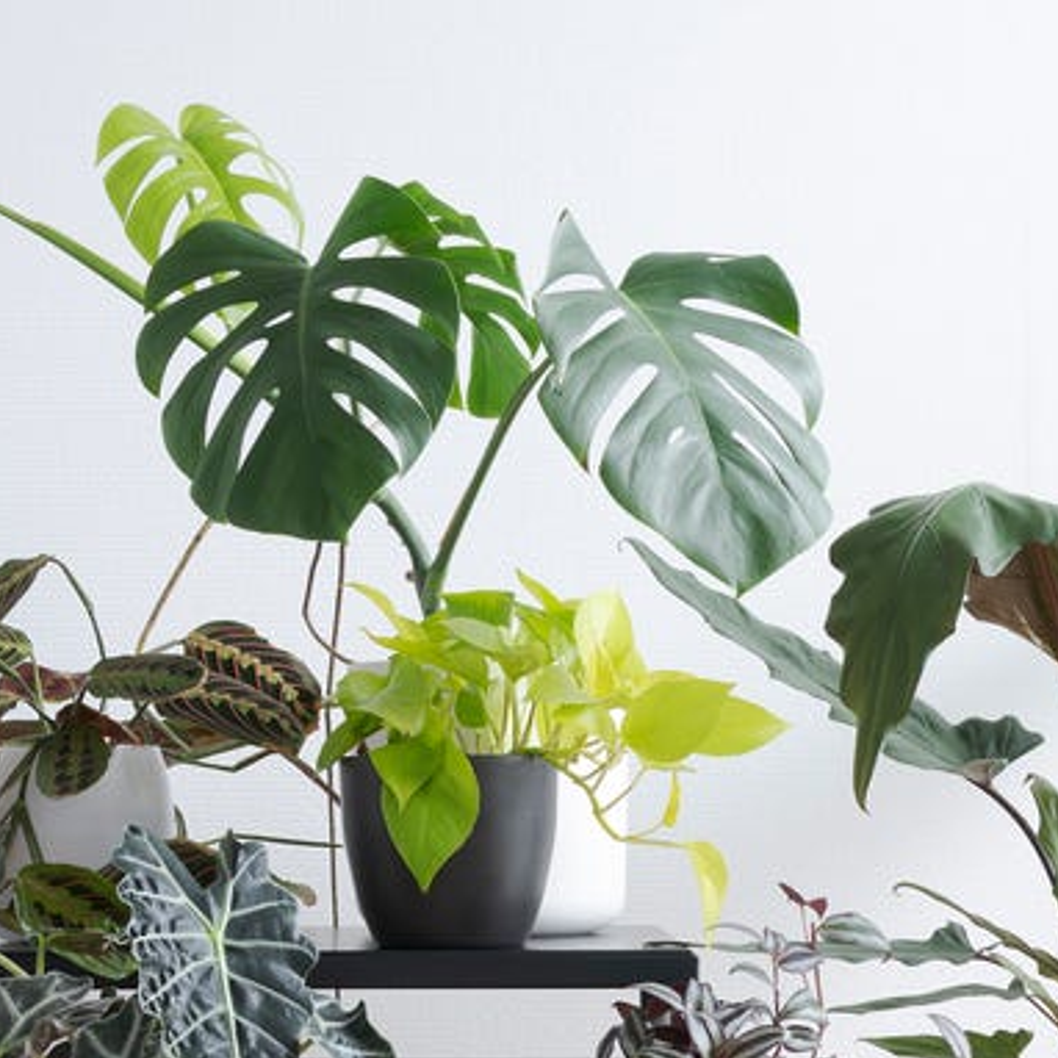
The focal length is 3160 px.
> The dark gray pot at (469, 876): how wide? Tell me briefly.
The width of the dark gray pot at (469, 876) is 0.4 ft.
